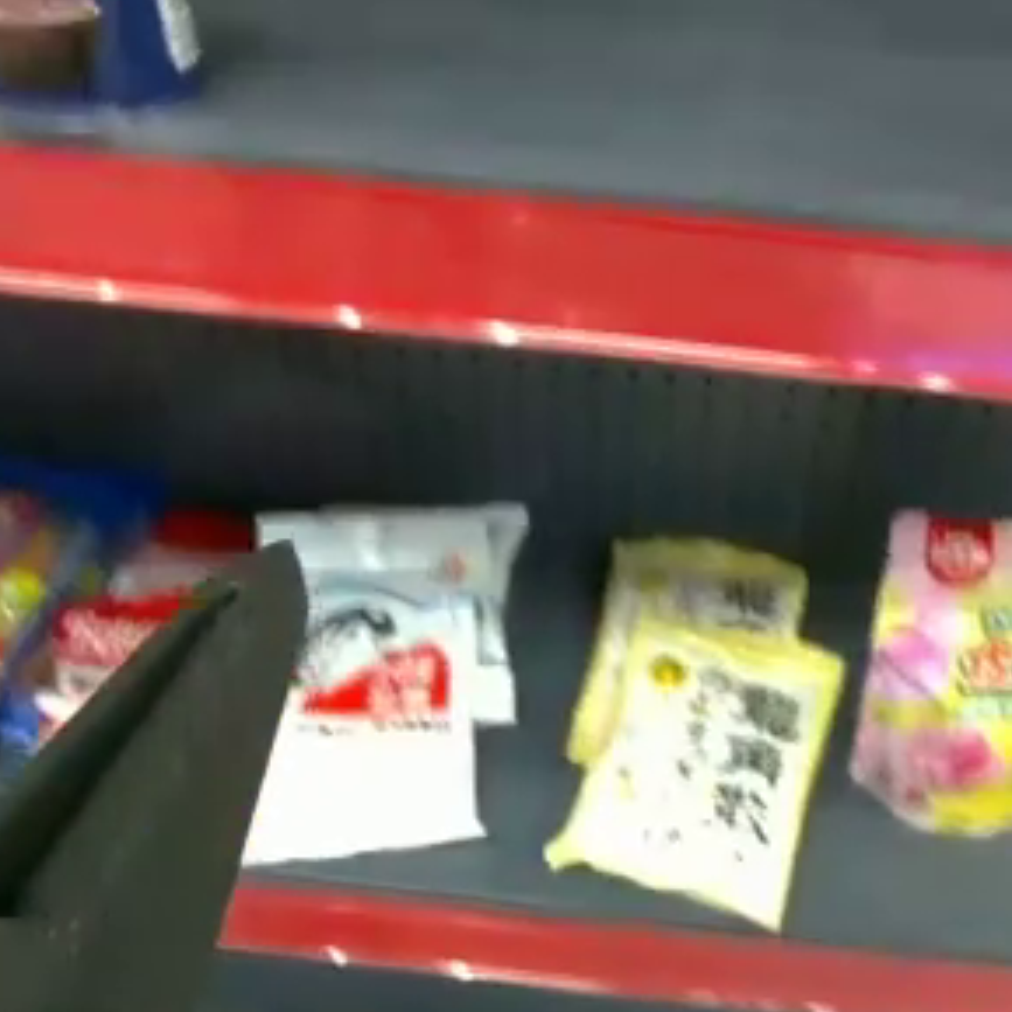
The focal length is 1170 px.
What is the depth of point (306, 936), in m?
0.655
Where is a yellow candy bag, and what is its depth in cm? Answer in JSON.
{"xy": [691, 810], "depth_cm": 66.3}
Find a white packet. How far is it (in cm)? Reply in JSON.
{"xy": [369, 768], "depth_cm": 66.6}
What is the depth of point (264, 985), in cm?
101.9
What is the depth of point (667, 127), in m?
0.355
